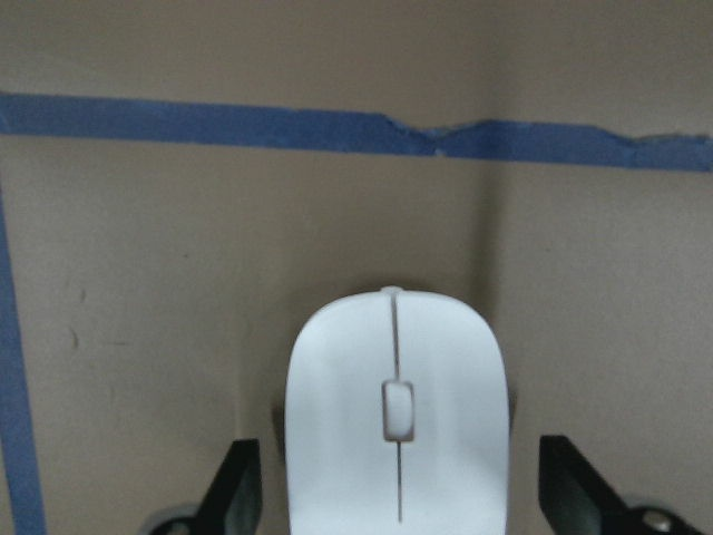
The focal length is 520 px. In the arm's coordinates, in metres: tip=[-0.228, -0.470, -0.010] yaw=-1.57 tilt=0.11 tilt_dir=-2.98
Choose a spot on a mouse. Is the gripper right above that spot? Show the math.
Mouse: pixel (397, 426)
Where the gripper would land: (396, 454)
Gap right in the image ≈ -0.002 m
Gap up in the image ≈ 0.026 m
Image right, in the arm's axes = (cos(yaw), sin(yaw)) = (cos(-1.57), sin(-1.57)) = (0.001, -1.000)
Image up, in the arm's axes = (-sin(yaw), cos(yaw)) = (1.000, 0.001)
Move = gap right × image right + gap up × image up = -0.002 × (0.001, -1.000) + 0.026 × (1.000, 0.001) = (0.026, 0.002) m
Goal = tip + move = (-0.228, -0.470) + (0.026, 0.002) = (-0.202, -0.468) m
Length of the move = √(0.026² + 0.002²) = 0.026 m
Lined up (within 0.02 m)? 0.026 ≥ 0.02, so no
